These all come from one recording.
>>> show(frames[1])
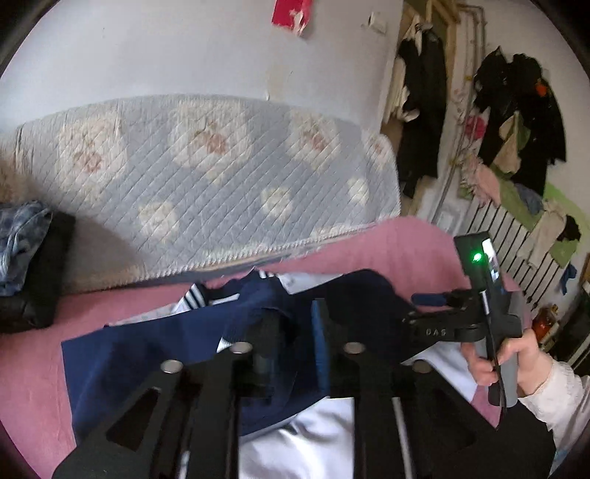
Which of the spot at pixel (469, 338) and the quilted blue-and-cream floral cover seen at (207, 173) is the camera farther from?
quilted blue-and-cream floral cover seen at (207, 173)
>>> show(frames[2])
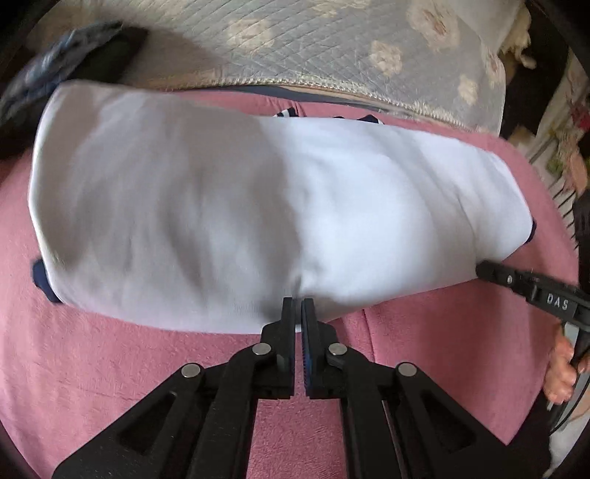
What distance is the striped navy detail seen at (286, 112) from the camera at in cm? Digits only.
23
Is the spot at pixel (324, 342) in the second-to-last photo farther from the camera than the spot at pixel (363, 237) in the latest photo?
No
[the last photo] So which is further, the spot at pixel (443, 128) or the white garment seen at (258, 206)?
spot at pixel (443, 128)
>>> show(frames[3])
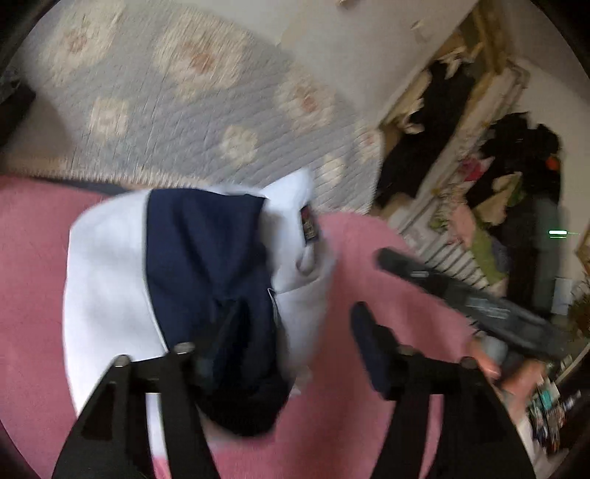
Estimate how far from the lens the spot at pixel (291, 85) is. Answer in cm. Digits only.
44
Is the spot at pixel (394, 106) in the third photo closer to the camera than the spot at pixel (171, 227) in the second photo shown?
No
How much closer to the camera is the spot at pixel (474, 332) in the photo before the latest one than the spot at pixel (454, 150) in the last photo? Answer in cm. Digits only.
107
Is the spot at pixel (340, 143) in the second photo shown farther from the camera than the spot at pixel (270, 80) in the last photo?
No
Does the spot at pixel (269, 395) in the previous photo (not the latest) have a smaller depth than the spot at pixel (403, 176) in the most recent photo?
Yes
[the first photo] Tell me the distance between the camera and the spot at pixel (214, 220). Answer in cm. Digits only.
48
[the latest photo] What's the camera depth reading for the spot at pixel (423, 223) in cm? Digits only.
142
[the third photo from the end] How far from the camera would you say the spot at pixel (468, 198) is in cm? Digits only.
118
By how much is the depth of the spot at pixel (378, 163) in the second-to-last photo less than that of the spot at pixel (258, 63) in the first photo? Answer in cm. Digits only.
29
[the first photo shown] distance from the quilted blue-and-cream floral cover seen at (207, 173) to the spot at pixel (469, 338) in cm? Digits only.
53
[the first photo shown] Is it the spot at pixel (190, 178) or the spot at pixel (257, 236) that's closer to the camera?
spot at pixel (190, 178)
